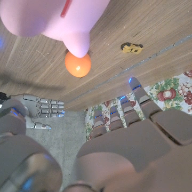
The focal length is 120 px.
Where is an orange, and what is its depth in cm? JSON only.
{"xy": [78, 63], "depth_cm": 32.9}
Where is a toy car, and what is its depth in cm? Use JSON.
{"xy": [130, 49], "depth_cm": 36.0}
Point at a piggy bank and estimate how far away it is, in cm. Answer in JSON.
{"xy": [51, 21], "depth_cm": 13.4}
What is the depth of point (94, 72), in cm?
49.7
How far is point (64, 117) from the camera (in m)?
1.051
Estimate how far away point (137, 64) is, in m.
0.475
